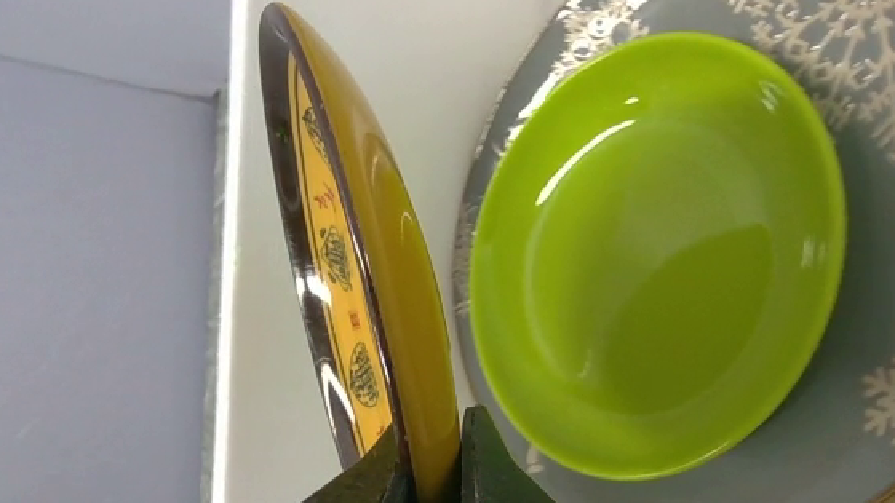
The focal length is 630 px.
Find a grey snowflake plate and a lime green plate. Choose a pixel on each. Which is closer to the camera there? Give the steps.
Grey snowflake plate: at (868, 32), depth ≈ 16.4 cm
Lime green plate: at (656, 270), depth ≈ 21.1 cm
Comparison: 16.4 < 21.1
Closer to the camera: grey snowflake plate
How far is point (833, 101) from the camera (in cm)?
17.4
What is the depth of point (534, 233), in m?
0.26
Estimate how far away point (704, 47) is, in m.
0.19
